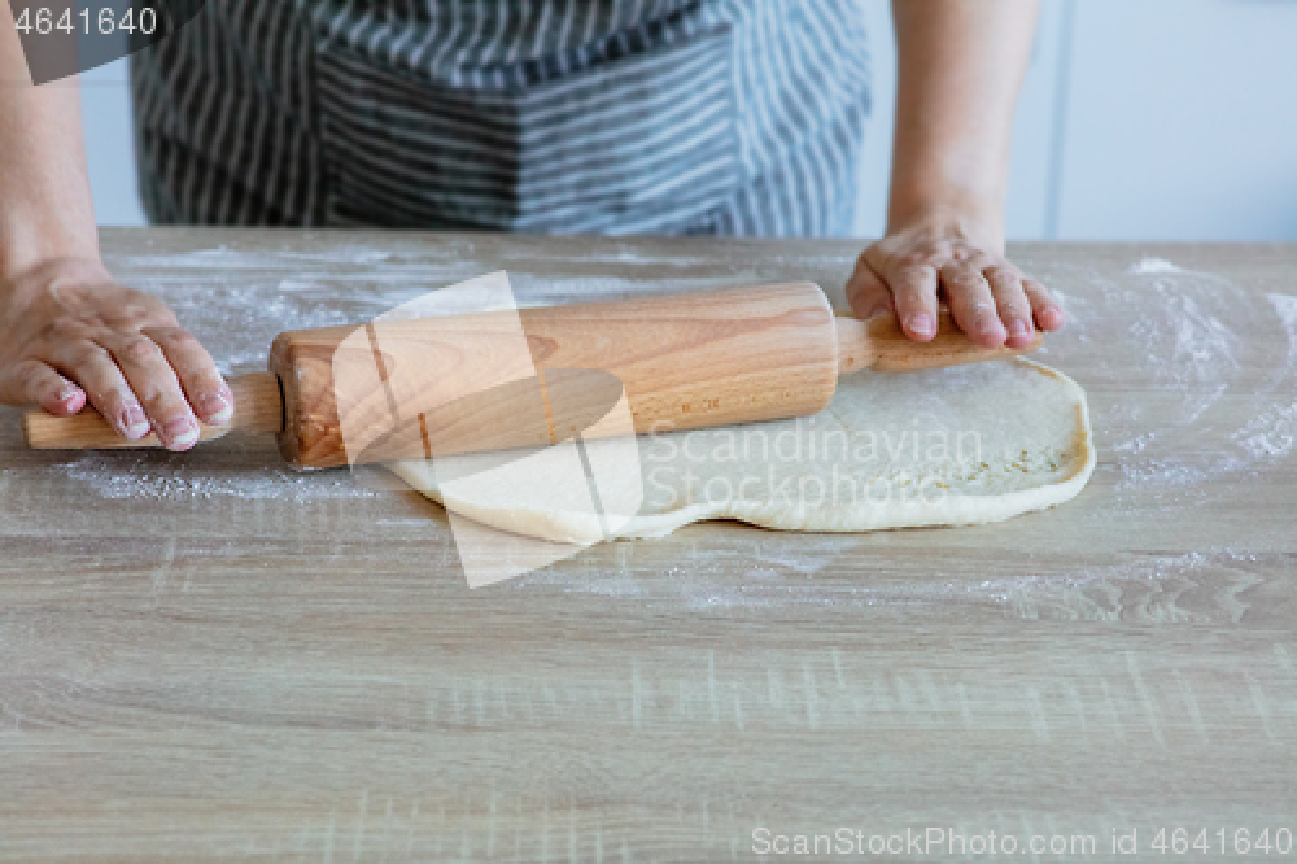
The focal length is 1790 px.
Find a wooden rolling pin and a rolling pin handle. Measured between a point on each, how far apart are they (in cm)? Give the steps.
Wooden rolling pin: at (546, 377), depth ≈ 74.5 cm
Rolling pin handle: at (105, 437), depth ≈ 72.4 cm
Offset in the image plane ≈ 17.9 cm
Depth offset = 74.5 - 72.4 = 2.1 cm
Straight-line distance = sqrt(offset in the image plane^2 + depth offset^2) = sqrt(17.9^2 + 2.1^2) = 18.0 cm
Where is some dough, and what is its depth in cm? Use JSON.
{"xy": [802, 463], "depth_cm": 76.3}
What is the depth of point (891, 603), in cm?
68.9
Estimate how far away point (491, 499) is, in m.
0.727
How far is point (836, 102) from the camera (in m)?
1.070
